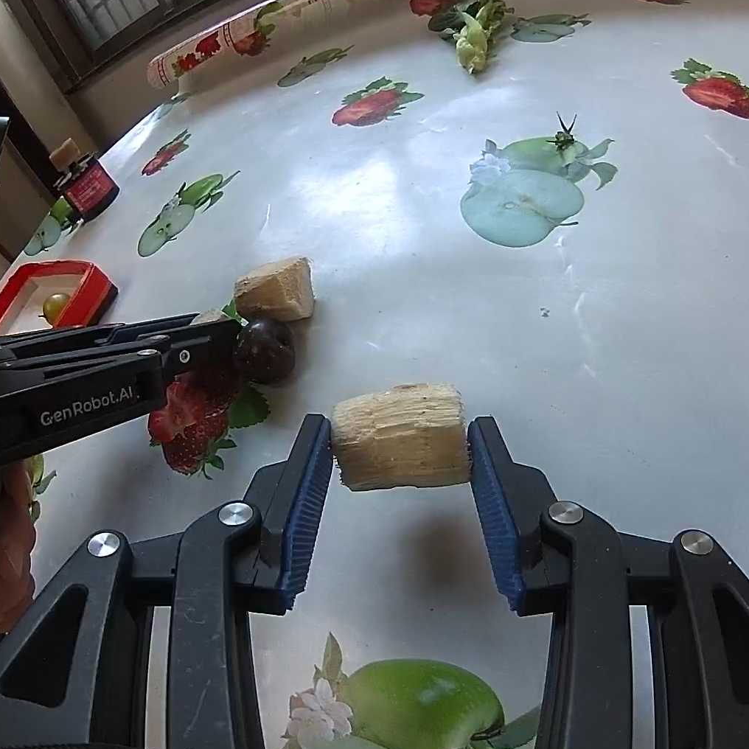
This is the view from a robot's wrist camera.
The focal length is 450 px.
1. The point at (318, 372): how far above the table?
0 centimetres
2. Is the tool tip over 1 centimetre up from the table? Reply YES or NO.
YES
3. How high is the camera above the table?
14 centimetres
